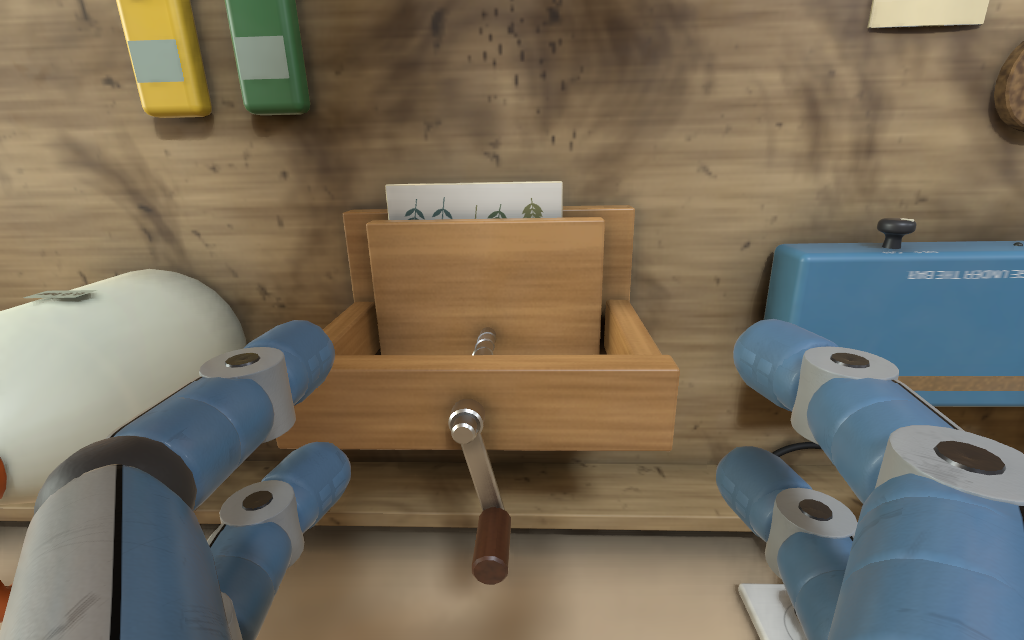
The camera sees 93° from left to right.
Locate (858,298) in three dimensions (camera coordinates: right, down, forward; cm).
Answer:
(24.4, -1.5, 34.6)

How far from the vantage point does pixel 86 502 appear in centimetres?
6.0

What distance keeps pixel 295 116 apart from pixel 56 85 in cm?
18.1

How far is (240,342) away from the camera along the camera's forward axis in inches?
16.44

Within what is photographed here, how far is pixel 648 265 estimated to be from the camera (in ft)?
1.296

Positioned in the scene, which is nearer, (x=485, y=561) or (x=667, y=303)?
(x=485, y=561)

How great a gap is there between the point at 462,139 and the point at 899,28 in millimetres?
309

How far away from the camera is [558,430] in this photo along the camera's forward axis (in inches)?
10.44

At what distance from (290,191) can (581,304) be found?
0.245 metres

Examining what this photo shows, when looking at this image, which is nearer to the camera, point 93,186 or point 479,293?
point 479,293

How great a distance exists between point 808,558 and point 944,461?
45 mm

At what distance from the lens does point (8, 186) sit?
15.59 inches

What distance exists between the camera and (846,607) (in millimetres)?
51

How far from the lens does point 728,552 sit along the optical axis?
41.1 centimetres

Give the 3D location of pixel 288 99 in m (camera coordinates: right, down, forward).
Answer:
(-0.157, -0.155, 0.345)

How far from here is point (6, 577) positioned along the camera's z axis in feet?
1.320

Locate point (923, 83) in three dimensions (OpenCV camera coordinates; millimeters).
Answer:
(288, -166, 344)

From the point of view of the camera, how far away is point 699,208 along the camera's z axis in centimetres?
37.9

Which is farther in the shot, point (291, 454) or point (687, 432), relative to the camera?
point (687, 432)

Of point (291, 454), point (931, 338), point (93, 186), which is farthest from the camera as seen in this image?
point (93, 186)

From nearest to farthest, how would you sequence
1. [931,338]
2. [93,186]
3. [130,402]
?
[130,402], [931,338], [93,186]

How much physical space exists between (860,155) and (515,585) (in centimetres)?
41.6

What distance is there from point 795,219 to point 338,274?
36.6 centimetres
